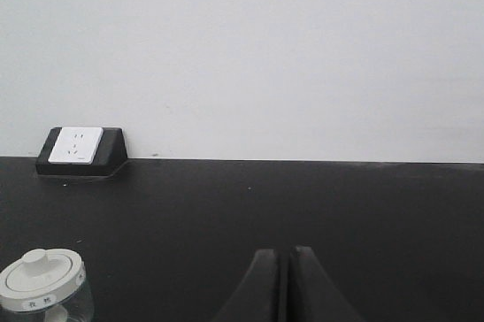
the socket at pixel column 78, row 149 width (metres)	0.09
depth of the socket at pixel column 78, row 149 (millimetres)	863
